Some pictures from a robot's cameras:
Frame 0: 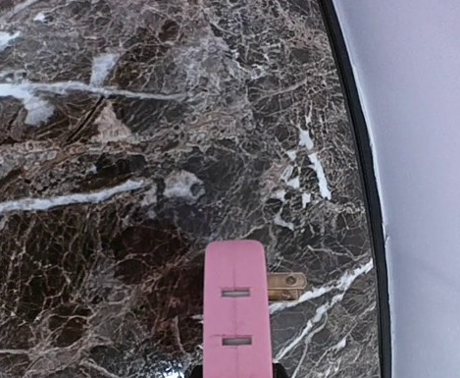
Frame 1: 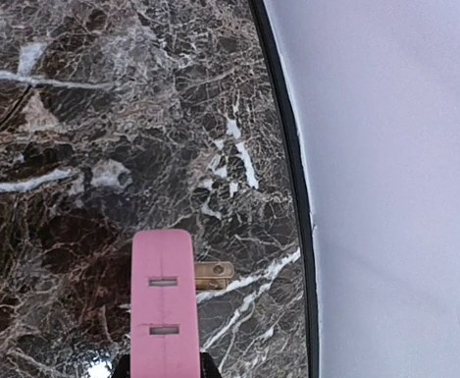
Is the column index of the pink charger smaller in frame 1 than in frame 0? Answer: yes
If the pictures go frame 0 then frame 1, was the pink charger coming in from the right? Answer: yes
